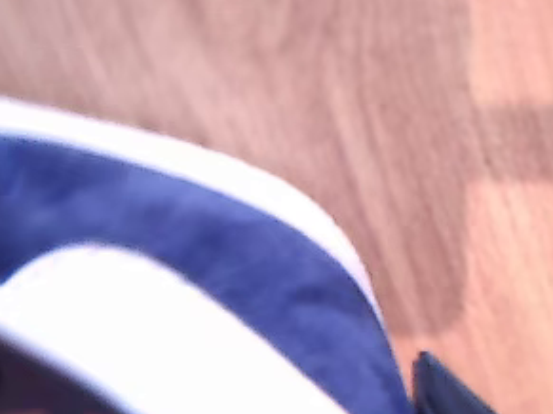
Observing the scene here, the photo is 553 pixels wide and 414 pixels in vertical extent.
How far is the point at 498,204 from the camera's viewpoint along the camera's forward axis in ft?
0.505

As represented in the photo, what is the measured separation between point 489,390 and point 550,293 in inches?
0.90

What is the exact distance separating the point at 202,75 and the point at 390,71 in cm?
3.3

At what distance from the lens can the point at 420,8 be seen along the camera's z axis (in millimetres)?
146

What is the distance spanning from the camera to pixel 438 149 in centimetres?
15.2

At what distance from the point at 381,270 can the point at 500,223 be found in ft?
0.078

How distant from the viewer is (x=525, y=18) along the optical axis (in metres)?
0.143

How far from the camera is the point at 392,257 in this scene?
159mm

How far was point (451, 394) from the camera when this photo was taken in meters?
0.114

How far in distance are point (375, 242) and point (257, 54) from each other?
0.133ft

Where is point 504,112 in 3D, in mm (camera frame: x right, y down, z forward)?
(40, -17, 149)

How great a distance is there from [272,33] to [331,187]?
0.030 m

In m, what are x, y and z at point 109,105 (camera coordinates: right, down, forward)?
(-0.030, -0.018, 0.157)

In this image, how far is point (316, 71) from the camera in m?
0.151

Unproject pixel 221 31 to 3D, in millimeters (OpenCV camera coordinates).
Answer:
(-10, -31, 151)

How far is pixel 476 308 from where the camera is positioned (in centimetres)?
16.0

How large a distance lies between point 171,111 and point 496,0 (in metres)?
0.060

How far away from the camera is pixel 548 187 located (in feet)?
0.499
